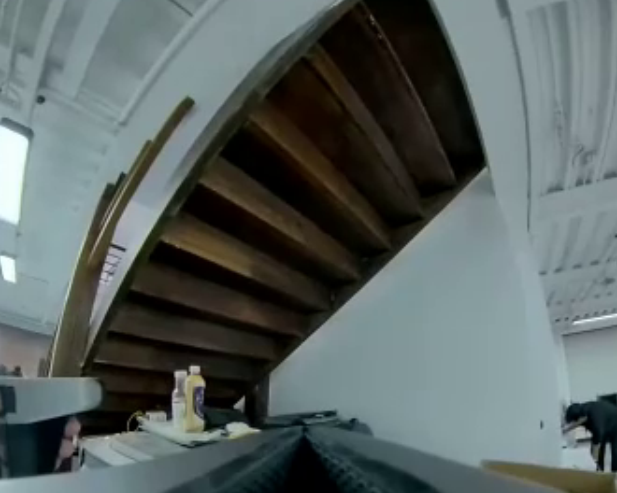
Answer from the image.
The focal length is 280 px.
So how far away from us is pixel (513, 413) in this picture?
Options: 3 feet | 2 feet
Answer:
3 feet
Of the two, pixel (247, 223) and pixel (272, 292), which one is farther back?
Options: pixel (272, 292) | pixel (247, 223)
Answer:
pixel (272, 292)
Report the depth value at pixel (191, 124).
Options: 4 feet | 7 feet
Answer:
4 feet
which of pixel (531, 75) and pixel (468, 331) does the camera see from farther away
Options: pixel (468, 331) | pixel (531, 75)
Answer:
pixel (468, 331)
